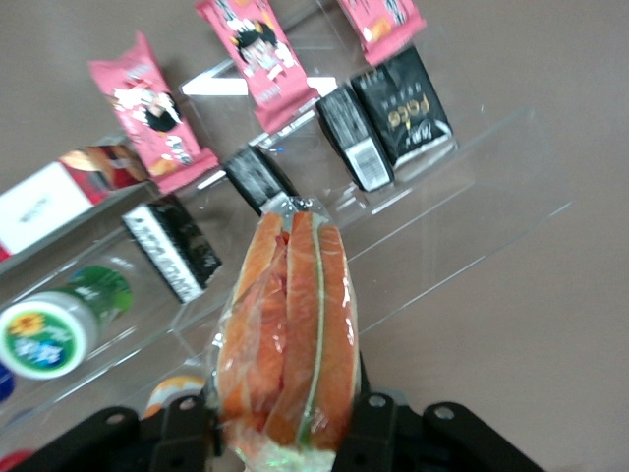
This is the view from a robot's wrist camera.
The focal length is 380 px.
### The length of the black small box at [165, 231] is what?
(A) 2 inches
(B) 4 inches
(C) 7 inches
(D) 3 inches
D

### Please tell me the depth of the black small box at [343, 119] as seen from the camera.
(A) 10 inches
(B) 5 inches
A

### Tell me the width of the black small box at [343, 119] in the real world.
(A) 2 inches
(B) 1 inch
B

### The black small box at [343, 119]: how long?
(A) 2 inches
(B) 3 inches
B

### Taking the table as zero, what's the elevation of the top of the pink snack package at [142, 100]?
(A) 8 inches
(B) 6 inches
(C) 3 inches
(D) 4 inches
C

